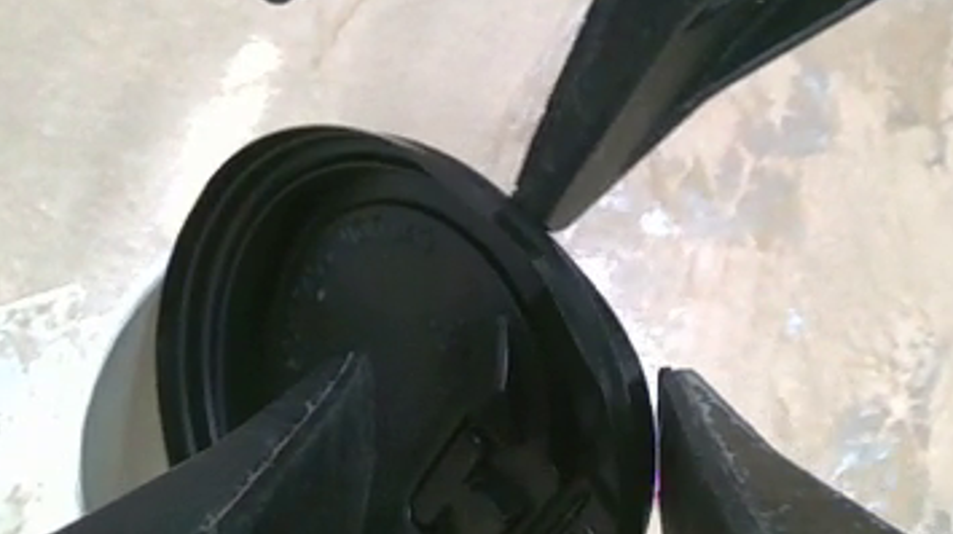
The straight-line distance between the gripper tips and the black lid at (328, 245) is 0.04 meters.
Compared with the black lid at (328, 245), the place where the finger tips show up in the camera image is lower.
